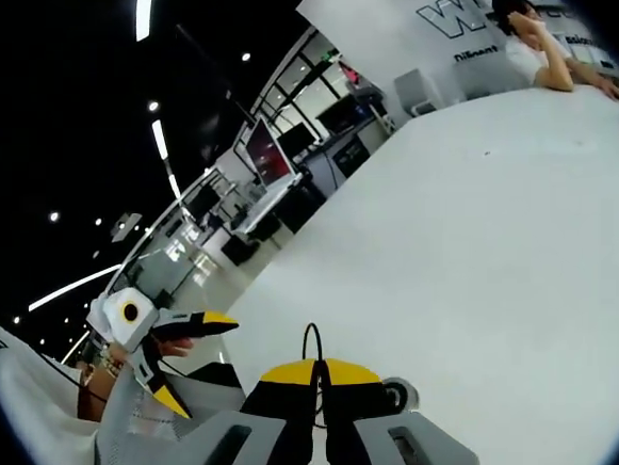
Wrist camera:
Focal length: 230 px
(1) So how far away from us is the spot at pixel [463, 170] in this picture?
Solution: 13.4 in.
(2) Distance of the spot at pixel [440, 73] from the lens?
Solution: 55.4 in.
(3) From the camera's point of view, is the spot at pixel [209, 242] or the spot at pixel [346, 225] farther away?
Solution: The spot at pixel [209, 242].
